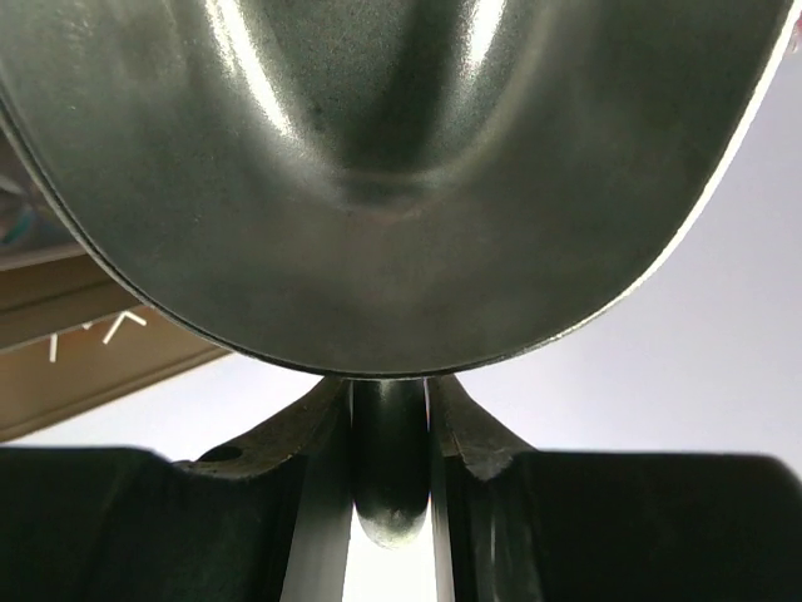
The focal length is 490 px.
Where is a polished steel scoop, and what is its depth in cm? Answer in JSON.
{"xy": [348, 187], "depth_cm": 12.6}
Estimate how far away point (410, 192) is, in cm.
12.8
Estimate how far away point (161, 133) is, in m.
0.097
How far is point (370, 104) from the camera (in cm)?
12.0
